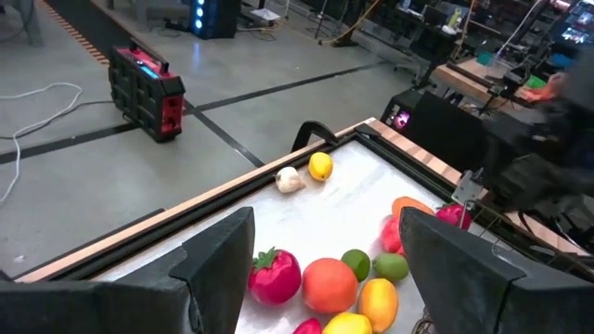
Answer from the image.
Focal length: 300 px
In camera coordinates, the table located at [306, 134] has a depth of 2.5 feet.
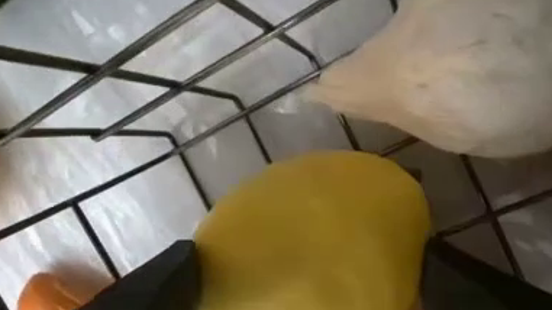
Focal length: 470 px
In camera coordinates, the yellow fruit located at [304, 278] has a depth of 0.3 feet.
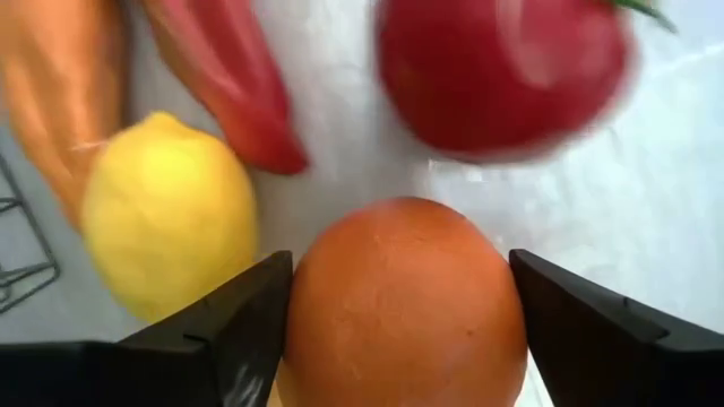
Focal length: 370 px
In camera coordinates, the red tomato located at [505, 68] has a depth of 0.3 feet.
